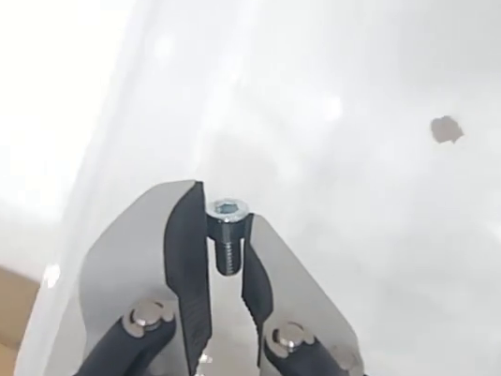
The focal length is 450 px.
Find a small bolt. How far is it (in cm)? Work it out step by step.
Location: (227, 242)
Edge pixels: (229, 199), (229, 276)
Span in the image = 276 − 199 = 77 px
Real span ≈ 2.2 cm
Depth = focal length × real span / span in the image = 450 × 2.2 / 77 = 12.9 cm
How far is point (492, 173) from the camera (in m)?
0.19
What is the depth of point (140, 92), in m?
0.20
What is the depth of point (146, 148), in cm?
19.9
